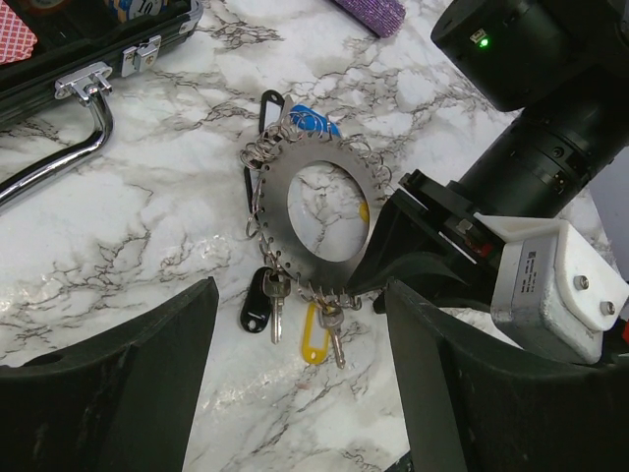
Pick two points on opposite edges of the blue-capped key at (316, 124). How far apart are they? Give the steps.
Physical size ≈ 4.6 cm
Endpoints: (291, 111), (337, 136)
Size in pixels = √((337 − 291)² + (136 − 111)²) = 52 px
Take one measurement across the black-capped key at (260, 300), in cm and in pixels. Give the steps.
Physical size ≈ 1.9 cm
Endpoints: (247, 296), (271, 304)
Size in pixels = √((271 − 247)² + (304 − 296)²) = 25 px
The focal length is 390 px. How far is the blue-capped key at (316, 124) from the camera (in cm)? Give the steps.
Distance = focal length × physical size ÷ size in pixels = 390 × 4.6 ÷ 52 = 34.5 cm
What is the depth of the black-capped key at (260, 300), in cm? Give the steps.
Distance = focal length × physical size ÷ size in pixels = 390 × 1.9 ÷ 25 = 29.6 cm
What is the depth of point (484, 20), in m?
0.179
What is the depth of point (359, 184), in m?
0.350
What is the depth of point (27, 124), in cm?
22.1
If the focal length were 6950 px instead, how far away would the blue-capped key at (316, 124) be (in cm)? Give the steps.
Distance = focal length × physical size ÷ size in pixels = 6950 × 4.6 ÷ 52 = 614.8 cm
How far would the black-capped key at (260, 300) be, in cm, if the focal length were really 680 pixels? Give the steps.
Distance = focal length × physical size ÷ size in pixels = 680 × 1.9 ÷ 25 = 51.7 cm
